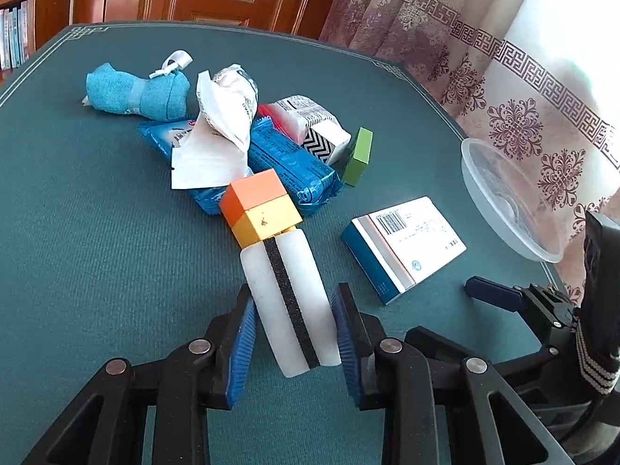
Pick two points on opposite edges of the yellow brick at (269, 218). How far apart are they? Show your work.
Physical span ~ 4.0 cm
Edges: (234, 234), (295, 207)
Apparent span = sqrt((295 - 234)**2 + (234 - 207)**2) = 67 px
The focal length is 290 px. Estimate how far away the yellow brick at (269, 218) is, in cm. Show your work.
Depth = focal length * physical span / apparent span = 290 * 4.0 / 67 = 17.3 cm
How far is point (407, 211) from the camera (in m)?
0.23
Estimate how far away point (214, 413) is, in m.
0.12
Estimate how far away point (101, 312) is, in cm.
12.6
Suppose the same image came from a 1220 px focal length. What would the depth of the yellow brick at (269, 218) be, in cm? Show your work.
Depth = focal length * physical span / apparent span = 1220 * 4.0 / 67 = 72.8 cm
